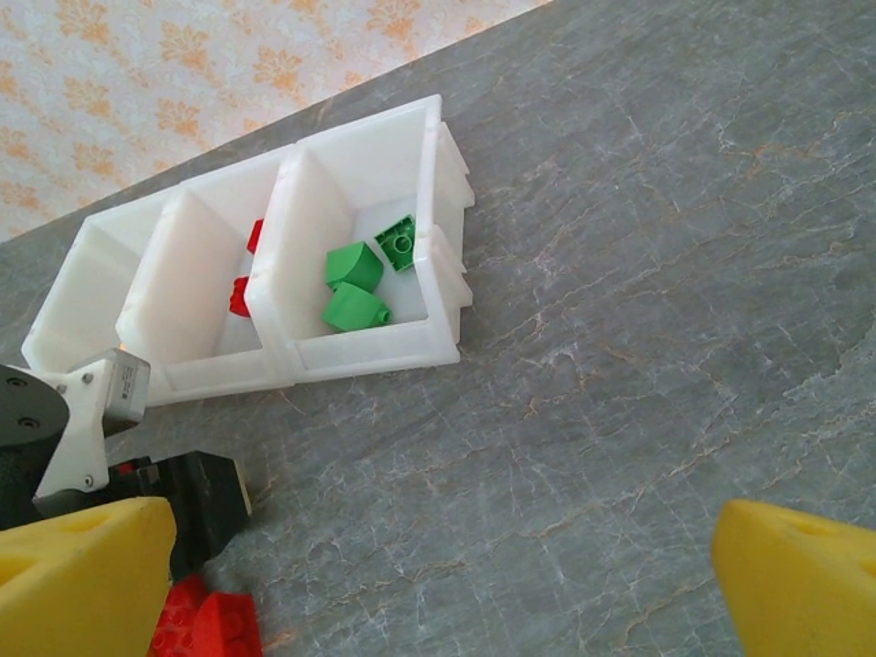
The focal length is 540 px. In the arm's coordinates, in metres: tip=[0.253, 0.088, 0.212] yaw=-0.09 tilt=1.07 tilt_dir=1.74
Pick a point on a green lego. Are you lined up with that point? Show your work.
Green lego: pixel (353, 266)
Going straight down, the gripper lands at: (626, 607)
Error right in the picture ≈ -0.143 m
Error up in the picture ≈ 0.218 m
Picture right, in the arm's axes = (cos(yaw), sin(yaw)) = (cos(-0.09), sin(-0.09)) = (0.996, -0.090)
Picture up, in the arm's axes = (-sin(yaw), cos(yaw)) = (0.090, 0.996)
Move = error right × picture right + error up × picture up = -0.143 × (0.996, -0.090) + 0.218 × (0.090, 0.996) = (-0.123, 0.230) m
Target = tip + move = (0.253, 0.088) + (-0.123, 0.230) = (0.130, 0.318) m
Length of the move = √((-0.123)² + 0.230²) = 0.261 m
Lined up (within 0.02 m)? 0.261 ≥ 0.02, so no
